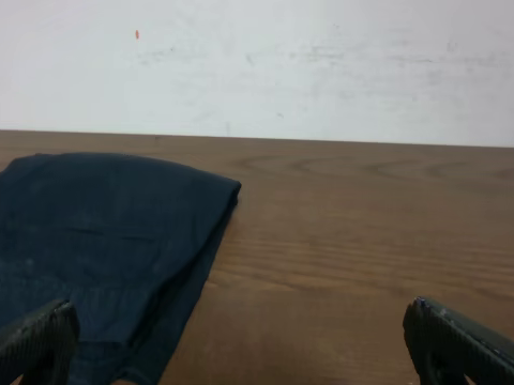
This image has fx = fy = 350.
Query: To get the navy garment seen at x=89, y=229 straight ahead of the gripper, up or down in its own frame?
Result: Down.
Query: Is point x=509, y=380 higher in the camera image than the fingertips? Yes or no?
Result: No.
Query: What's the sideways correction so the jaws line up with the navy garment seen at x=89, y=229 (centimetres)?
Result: Left: 14.1 cm.
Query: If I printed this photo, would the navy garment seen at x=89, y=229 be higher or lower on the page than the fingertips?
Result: Higher.
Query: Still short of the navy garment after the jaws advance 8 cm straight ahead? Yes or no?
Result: Yes.
